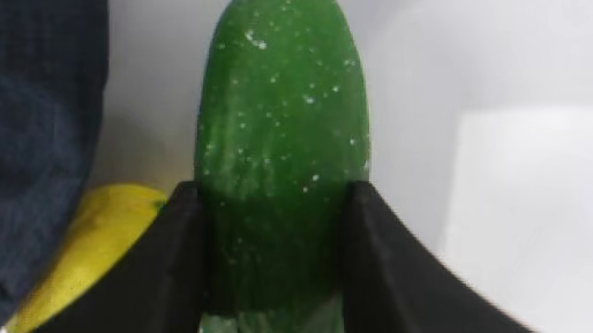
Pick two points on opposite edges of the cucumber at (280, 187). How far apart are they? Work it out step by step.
Real span ~ 2.8 cm
Opposite edges: (201, 186), (346, 189)
Span in the image = sqrt((346 - 201)**2 + (189 - 186)**2) = 145 px
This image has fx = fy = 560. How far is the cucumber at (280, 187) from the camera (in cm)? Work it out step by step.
Distance from the camera = focal length * real span / span in the image = 560 * 2.8 / 145 = 10.8 cm
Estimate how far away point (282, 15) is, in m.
0.111
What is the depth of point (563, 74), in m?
0.154
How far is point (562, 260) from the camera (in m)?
0.159
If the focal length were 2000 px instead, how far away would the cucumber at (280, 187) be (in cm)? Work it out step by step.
Distance from the camera = focal length * real span / span in the image = 2000 * 2.8 / 145 = 38.6 cm
